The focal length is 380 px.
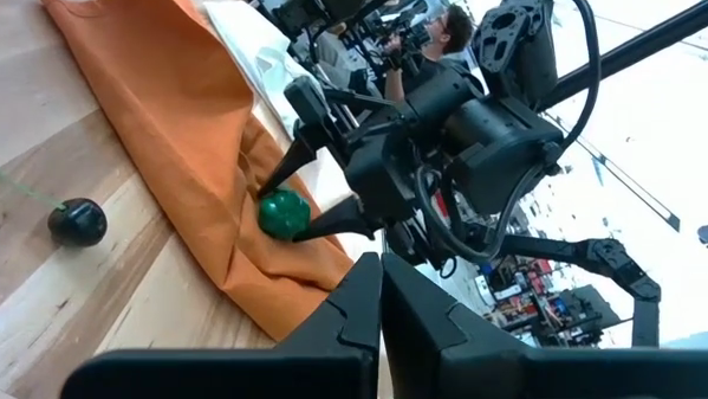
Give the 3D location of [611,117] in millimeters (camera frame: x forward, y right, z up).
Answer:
(3889, 2618, 828)

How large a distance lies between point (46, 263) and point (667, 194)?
184.15 inches

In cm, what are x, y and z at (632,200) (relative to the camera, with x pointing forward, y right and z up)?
(369.4, 270.2, -1.2)

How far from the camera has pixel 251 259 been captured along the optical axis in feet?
0.99

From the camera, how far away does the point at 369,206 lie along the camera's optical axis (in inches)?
12.53

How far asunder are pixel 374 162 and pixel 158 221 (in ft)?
0.52

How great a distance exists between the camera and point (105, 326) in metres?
0.19

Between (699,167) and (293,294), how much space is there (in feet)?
13.81

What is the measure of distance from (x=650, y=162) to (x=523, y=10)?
14.195ft

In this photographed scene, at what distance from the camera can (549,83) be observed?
12.86 inches

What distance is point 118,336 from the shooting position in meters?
0.20

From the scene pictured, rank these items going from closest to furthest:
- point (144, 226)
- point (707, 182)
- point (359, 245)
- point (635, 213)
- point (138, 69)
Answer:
point (144, 226) → point (138, 69) → point (359, 245) → point (707, 182) → point (635, 213)

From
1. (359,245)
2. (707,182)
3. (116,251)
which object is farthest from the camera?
(707,182)

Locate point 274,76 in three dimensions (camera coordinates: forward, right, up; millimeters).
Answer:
(549, -113, 176)

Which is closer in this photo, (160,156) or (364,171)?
(160,156)

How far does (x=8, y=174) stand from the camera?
0.19 m

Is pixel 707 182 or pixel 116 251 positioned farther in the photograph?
pixel 707 182

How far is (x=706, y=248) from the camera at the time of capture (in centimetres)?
329.9

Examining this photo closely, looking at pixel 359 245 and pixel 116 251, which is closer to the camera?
pixel 116 251

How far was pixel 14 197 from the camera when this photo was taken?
18.3cm

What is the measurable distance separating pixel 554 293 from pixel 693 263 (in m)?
1.16

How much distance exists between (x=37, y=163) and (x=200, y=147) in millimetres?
100

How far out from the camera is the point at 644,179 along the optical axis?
3797 mm
